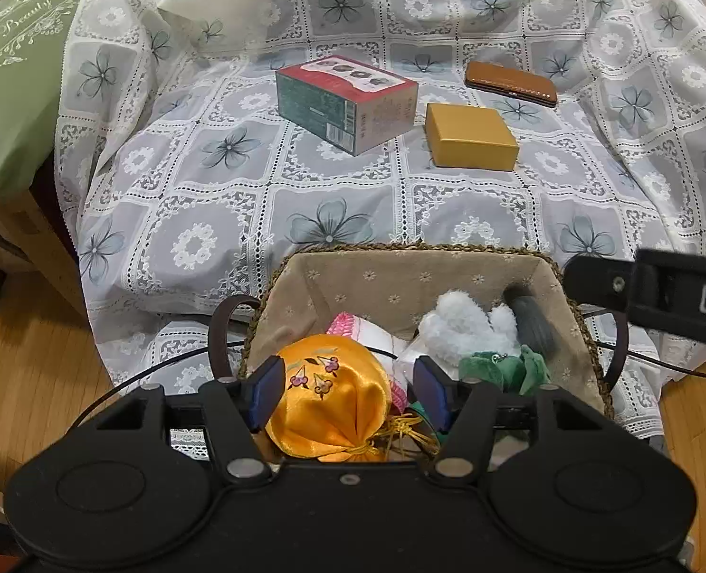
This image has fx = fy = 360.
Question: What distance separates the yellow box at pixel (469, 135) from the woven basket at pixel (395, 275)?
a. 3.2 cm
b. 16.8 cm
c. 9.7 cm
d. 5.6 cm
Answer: b.

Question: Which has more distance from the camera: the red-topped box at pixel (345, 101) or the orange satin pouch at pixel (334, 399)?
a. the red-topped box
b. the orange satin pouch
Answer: a.

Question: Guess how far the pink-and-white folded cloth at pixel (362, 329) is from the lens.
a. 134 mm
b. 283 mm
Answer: b.

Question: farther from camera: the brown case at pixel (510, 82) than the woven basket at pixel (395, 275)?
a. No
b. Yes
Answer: b.

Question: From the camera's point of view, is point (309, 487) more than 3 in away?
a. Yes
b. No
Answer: b.

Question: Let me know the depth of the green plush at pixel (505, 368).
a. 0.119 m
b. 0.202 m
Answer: b.

